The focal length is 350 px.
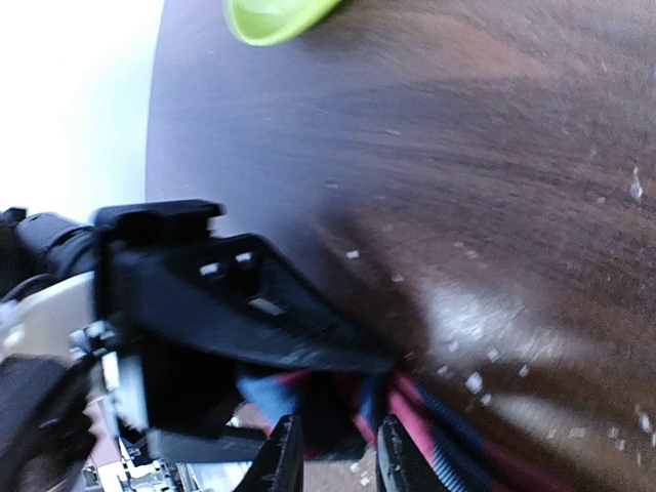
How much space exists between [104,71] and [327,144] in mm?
602

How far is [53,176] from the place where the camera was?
19.85 inches

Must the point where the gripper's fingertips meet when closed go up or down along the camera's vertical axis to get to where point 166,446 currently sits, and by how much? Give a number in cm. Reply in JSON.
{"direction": "down", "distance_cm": 1.9}

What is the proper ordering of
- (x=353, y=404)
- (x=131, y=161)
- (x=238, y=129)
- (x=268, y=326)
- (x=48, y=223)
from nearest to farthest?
(x=268, y=326)
(x=353, y=404)
(x=48, y=223)
(x=238, y=129)
(x=131, y=161)

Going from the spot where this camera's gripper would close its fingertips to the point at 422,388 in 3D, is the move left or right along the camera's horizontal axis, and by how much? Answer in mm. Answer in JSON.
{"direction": "right", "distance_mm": 28}

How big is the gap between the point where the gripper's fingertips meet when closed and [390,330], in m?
0.038

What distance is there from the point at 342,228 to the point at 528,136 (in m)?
0.075

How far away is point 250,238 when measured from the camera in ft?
0.433

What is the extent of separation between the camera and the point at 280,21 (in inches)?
5.04

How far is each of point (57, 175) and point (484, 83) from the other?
0.714 m

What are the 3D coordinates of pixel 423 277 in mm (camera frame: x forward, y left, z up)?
(101, -27, -10)

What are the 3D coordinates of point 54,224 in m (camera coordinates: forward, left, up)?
(0.141, 0.146, 0.010)

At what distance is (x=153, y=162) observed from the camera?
48.4cm

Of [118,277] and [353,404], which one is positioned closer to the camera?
[118,277]

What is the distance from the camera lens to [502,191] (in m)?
0.078

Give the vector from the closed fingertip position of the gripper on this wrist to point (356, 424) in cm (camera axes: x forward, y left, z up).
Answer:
(2.2, -0.7, -1.1)

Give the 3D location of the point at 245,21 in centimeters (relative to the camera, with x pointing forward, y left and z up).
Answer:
(14.6, 4.4, 11.2)

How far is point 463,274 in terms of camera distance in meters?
0.090

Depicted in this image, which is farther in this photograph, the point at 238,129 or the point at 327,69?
the point at 238,129

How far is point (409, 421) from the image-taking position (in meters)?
0.104

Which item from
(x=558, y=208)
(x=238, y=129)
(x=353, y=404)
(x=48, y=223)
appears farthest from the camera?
(x=238, y=129)

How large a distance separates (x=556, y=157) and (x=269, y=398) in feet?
0.374

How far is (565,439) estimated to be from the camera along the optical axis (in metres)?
0.065

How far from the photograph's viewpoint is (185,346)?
11.9 centimetres

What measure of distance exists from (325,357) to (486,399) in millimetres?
48

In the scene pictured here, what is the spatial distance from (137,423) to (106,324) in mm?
39
